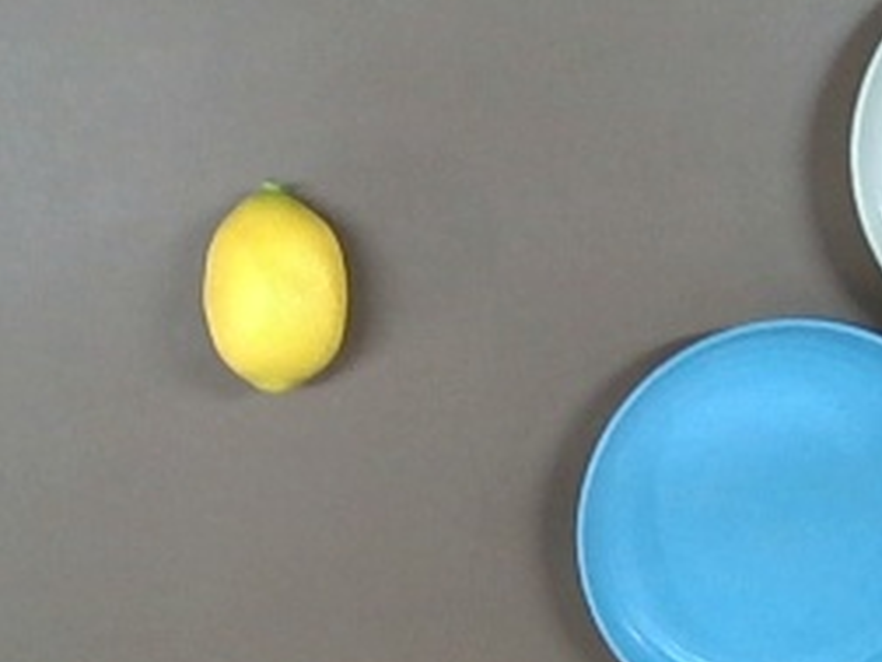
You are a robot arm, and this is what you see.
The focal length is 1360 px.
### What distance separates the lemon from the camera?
56.6 cm

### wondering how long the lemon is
8.9 cm

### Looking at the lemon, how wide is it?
5.9 cm

